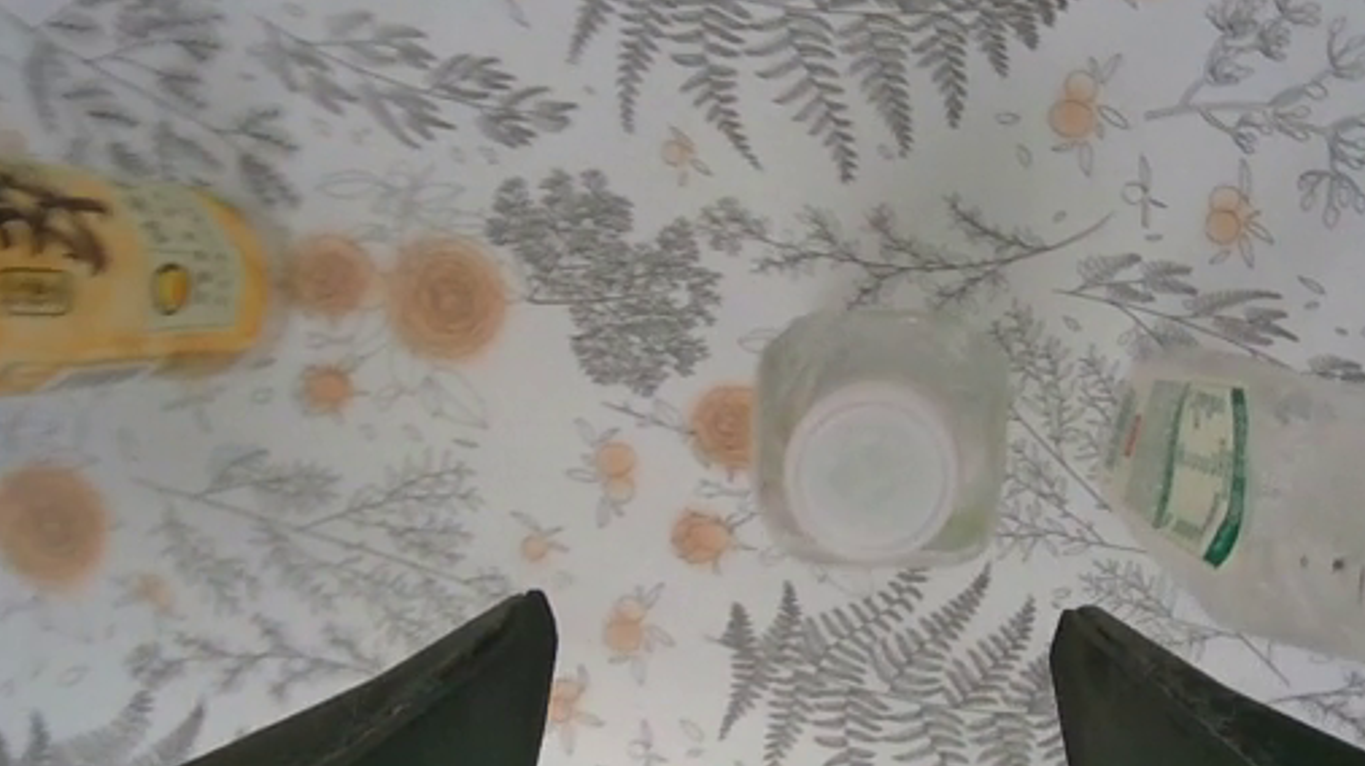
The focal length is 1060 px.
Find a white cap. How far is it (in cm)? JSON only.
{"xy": [869, 462], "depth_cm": 19.2}
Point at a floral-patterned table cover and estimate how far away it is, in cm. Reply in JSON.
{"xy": [605, 109], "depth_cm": 34.1}
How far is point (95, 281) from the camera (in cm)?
27.0
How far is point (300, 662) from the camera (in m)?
0.381
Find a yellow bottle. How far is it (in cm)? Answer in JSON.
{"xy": [84, 279], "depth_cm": 26.6}
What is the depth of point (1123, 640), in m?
0.124
